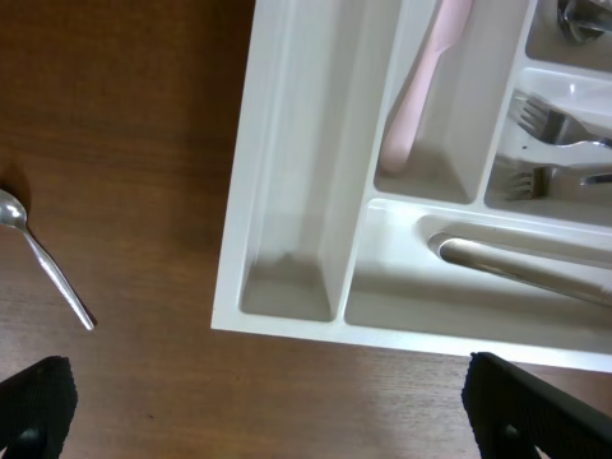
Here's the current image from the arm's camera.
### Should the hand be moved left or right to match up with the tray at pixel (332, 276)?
right

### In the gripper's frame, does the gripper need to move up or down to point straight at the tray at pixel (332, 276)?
down

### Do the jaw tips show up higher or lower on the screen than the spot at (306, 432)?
higher

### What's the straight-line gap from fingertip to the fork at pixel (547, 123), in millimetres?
336 millimetres

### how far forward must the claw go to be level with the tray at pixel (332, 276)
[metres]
0.204 metres

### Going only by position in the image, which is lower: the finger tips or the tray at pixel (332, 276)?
the finger tips

